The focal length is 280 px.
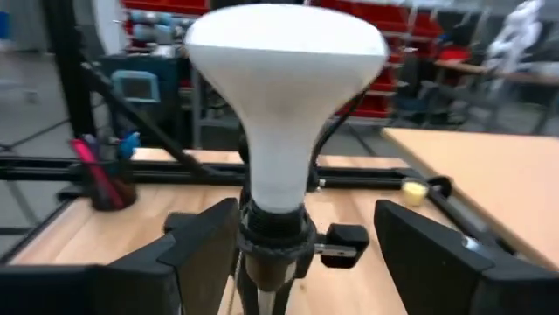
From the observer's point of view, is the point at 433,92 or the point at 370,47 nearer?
the point at 370,47

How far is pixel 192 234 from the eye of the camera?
72mm

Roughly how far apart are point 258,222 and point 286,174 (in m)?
0.037

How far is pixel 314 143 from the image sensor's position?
0.147 m

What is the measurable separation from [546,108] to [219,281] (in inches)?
149.63

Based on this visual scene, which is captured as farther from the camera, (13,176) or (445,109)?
(445,109)

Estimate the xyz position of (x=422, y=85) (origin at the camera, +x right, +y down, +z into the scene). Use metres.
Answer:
(1.682, -0.880, 3.359)

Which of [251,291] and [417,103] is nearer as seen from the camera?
[251,291]

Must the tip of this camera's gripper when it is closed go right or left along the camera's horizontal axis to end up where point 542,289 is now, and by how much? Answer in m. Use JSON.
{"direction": "right", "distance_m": 0.032}

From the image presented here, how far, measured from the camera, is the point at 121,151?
1.540 feet

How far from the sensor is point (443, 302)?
68 mm

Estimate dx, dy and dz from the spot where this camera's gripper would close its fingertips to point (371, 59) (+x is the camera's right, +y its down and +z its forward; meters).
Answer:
(0.026, -0.058, 0.004)

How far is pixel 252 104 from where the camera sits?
0.125 m

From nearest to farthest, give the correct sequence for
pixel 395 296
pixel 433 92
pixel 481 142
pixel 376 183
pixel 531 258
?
pixel 395 296, pixel 531 258, pixel 376 183, pixel 481 142, pixel 433 92

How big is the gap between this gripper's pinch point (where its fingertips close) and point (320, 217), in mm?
419

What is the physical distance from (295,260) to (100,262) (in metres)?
0.346

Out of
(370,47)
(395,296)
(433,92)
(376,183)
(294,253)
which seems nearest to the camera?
(370,47)

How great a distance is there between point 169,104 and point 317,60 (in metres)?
2.119

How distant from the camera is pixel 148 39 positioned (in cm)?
190.6

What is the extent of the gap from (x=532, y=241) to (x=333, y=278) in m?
0.375

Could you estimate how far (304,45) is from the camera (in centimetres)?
10.5

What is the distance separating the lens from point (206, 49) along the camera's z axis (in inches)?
4.46

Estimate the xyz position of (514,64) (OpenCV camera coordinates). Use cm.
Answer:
(200.5, -81.6, 241.0)

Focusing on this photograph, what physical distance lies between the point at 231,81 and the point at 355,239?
194 mm

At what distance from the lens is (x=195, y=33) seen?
117 mm

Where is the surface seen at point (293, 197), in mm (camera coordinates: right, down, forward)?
(7, 22, 159)

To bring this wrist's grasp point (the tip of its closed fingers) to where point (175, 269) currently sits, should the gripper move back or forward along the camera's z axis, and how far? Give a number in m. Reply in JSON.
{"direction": "back", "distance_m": 0.053}
